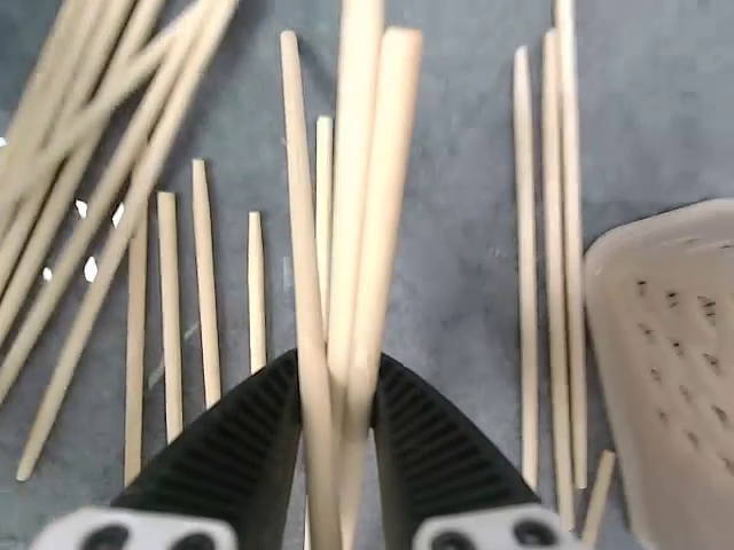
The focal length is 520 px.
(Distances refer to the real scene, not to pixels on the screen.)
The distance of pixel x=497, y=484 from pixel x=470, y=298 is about 11.9 cm.
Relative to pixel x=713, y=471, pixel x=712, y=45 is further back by 3.8 cm.
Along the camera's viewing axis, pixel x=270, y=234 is 19.1 cm out.
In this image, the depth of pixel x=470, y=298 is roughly 20.1 cm.
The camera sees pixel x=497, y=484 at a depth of 8.6 cm.
